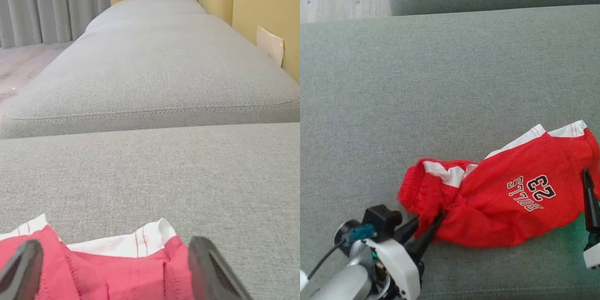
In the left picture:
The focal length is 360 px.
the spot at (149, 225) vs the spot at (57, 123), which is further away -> the spot at (57, 123)
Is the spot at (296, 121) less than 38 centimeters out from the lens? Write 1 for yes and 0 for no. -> 0
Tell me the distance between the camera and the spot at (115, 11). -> 202.8 centimeters
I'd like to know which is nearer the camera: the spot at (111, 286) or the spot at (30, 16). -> the spot at (111, 286)
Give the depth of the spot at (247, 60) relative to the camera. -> 80.3 centimeters
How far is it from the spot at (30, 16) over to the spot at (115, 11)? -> 203.1 centimeters
